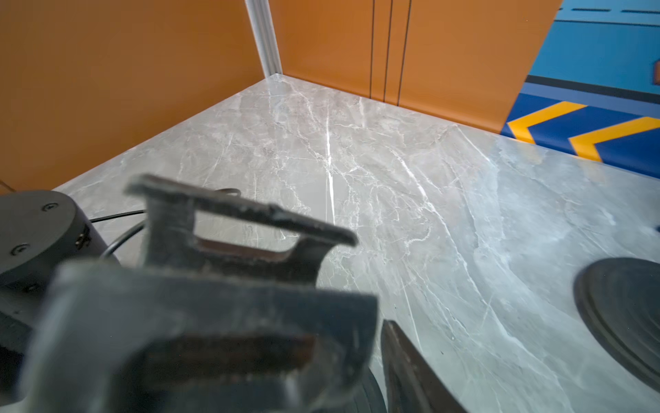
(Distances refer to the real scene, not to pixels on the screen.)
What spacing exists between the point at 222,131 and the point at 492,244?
0.508 m

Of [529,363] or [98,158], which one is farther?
[98,158]

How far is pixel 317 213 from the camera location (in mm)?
322

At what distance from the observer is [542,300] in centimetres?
22.2

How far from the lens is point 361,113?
482 millimetres

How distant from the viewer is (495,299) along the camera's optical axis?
0.745ft

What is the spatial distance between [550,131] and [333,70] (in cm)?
44.9

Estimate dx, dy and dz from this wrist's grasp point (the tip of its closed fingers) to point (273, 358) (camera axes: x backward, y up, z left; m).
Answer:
(0.041, 0.016, 0.012)

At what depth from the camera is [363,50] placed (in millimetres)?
503

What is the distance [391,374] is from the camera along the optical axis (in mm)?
84

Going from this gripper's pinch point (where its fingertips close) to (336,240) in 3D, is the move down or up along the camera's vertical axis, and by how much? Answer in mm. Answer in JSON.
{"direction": "up", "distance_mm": 39}

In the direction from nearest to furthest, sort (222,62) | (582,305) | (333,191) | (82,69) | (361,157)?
(582,305) < (333,191) < (361,157) < (82,69) < (222,62)

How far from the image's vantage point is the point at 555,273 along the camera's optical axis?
0.777ft

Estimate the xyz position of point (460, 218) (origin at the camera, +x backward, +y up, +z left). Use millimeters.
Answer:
(-292, -19, -174)

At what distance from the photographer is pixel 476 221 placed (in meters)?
0.286

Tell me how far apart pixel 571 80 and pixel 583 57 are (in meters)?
0.028

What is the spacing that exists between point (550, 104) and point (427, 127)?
173 millimetres

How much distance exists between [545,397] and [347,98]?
519mm

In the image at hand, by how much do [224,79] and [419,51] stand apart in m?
0.491

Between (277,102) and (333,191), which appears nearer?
(333,191)

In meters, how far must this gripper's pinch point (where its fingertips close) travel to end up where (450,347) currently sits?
0.173

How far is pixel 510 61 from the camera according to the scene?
0.356 metres

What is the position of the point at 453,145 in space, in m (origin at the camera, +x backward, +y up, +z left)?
(-0.384, 0.087, -0.218)

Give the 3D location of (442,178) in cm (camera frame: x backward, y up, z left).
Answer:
(-33.8, 3.2, -17.5)

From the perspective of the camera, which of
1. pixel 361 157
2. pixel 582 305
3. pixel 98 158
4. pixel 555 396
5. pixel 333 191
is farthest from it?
pixel 98 158

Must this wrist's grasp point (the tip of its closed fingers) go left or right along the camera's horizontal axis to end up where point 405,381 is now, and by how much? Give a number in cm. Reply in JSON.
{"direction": "right", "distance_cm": 2.4}

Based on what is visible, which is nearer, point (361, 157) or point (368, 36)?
point (361, 157)
